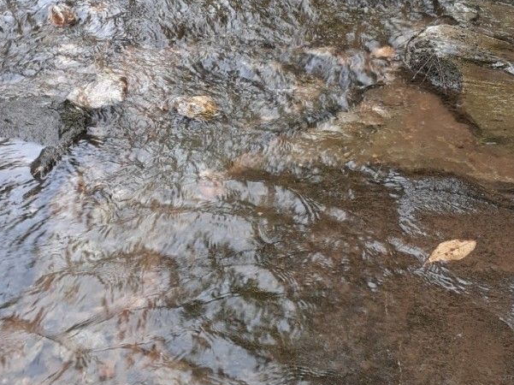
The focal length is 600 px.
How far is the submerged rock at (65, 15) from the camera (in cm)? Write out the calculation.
Edges: (49, 16), (77, 16)
Physical span ≈ 22.5 cm
Span in pixels = 77 - 49 = 28 px
Distance from the camera = focal length · physical span / span in pixels = 600 · 22.5 / 28 = 482.1 cm
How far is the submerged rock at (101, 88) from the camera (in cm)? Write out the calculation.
Edges: (67, 100), (124, 76)
Physical span ≈ 40.3 cm
Span in pixels = √((124 - 67)² + (100 - 76)²) = 62 px
Distance from the camera = focal length · physical span / span in pixels = 600 · 40.3 / 62 = 390.0 cm
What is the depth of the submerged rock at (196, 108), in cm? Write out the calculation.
Edges: (174, 107), (218, 107)
Physical span ≈ 28.3 cm
Span in pixels = 218 - 174 = 44 px
Distance from the camera = focal length · physical span / span in pixels = 600 · 28.3 / 44 = 385.9 cm
